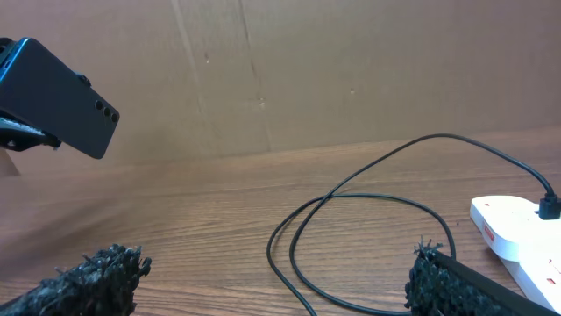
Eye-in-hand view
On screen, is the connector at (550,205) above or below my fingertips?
Above

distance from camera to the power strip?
26cm

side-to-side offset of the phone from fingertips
25cm left

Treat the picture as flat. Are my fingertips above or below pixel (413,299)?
Above

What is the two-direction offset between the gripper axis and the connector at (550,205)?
24cm right, 7cm down

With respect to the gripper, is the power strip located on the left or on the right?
Right

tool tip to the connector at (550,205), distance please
29cm

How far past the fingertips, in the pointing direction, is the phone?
23cm

